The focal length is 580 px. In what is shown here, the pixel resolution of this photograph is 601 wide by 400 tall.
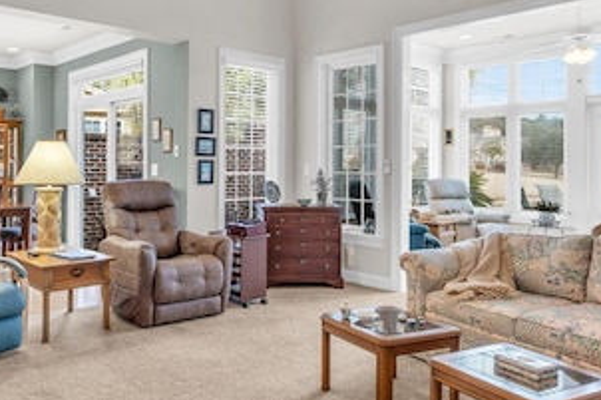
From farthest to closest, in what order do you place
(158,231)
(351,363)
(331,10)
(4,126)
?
(4,126), (331,10), (158,231), (351,363)

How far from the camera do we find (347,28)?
240 inches

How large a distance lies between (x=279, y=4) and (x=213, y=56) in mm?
1149

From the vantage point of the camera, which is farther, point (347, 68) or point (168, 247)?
point (347, 68)

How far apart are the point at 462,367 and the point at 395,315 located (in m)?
0.75

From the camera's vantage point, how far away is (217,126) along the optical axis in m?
5.82

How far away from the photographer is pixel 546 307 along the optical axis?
142 inches

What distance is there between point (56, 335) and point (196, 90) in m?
2.72

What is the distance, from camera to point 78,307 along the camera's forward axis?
4.84m

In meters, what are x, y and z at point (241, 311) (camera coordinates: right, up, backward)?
(-0.53, -0.94, -4.96)

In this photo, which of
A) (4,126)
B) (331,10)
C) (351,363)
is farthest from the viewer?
(4,126)

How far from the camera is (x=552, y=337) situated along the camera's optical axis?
3.24 metres

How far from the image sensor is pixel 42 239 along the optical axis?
4.29 meters

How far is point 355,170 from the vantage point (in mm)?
6268

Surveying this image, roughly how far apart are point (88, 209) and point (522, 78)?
20.5 ft

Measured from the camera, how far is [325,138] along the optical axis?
253 inches

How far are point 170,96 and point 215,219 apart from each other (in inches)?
53.2

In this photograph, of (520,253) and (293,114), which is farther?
(293,114)

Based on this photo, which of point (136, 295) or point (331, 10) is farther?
point (331, 10)

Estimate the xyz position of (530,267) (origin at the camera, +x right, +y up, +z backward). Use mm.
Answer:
(1412, -416, -3998)

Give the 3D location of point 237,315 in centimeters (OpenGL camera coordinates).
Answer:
(-54, -95, -483)

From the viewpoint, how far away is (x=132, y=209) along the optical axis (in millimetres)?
4932

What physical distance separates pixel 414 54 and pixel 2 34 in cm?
566
